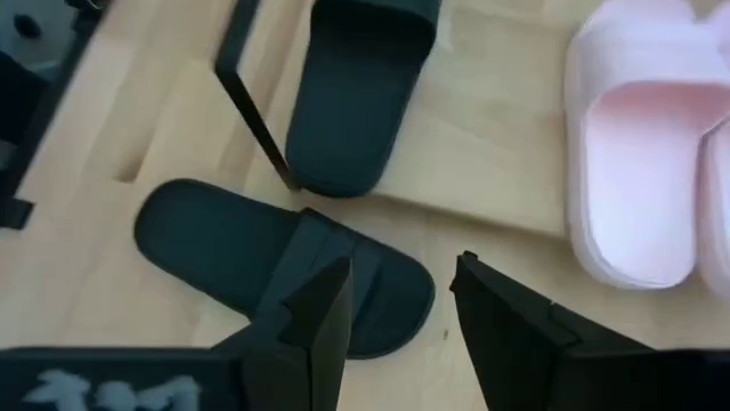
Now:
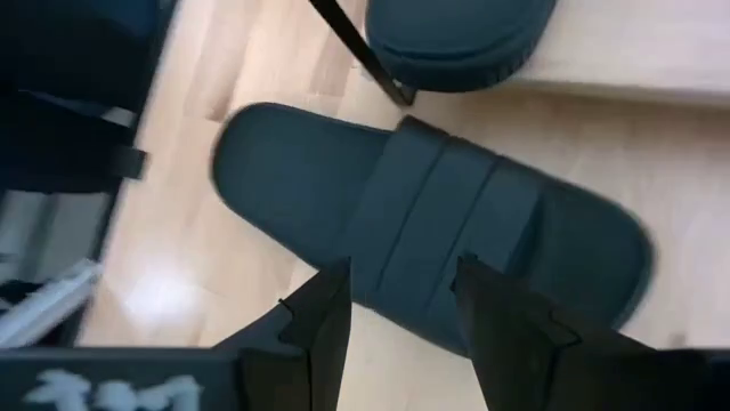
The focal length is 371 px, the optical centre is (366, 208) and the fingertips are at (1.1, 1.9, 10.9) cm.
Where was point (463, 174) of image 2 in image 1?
[340, 246]
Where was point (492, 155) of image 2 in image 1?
[356, 235]
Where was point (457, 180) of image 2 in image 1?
[337, 250]
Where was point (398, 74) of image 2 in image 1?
[305, 185]
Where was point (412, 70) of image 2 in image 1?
[318, 187]
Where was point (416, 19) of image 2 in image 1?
[319, 156]
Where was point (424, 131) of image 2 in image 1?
[320, 218]
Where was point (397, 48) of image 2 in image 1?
[312, 175]
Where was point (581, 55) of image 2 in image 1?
[401, 184]
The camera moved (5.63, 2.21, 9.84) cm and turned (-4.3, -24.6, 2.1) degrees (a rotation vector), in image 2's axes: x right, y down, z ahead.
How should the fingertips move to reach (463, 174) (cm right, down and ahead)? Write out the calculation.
Match in image 1: (340, 246)
Lens distortion: small
With the camera's turn undone = (340, 246) rotated by (4.3, 24.6, -2.1) degrees = (506, 217)
Shift in x = 506 - 463 = 43 px
Pixels from centre = 506 - 366 = 140 px
Depth = (focal length * move right - pixels from centre * move ahead) / shift = (371 * 5.63 - 140 * 9.84) / 43 = (2088.73 - 1377.6) / 43 = 711.13 / 43 = 16.5 cm
Right of the camera = (x - centre x) * depth / focal length = (463 - 366) * 16.5 / 371 = 4.3 cm
Down from the camera = (y - centre y) * depth / focal length = (174 - 208) * 16.5 / 371 = -1.5 cm
Offset = (right, down, depth) - fingertips = (4.3, -1.5, 16.5) - (1.1, 1.9, 10.9) = (3.2, -3.4, 5.6) cm
Between the fingers? no
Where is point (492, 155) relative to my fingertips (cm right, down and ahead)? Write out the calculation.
Match in image 1: (356, 235)
Lens distortion: small
With the camera's turn undone = (356, 235) rotated by (4.3, 24.6, -2.1) degrees = (524, 205)
Shift in y = 205 - 155 = 50 px
Pixels from centre = 205 - 208 = -3 px
Depth = (focal length * move down - pixels from centre * move ahead) / shift = (371 * 2.21 - (-3) * 9.84) / 50 = (819.91 - (-29.52)) / 50 = 849.43 / 50 = 17.0 cm
Right of the camera = (x - centre x) * depth / focal length = (492 - 366) * 17.0 / 371 = 5.8 cm
Down from the camera = (y - centre y) * depth / focal length = (155 - 208) * 17.0 / 371 = -2.4 cm
Offset = (right, down, depth) - fingertips = (5.8, -2.4, 17.0) - (1.1, 1.9, 10.9) = (4.7, -4.3, 6.1) cm
Between the fingers? no
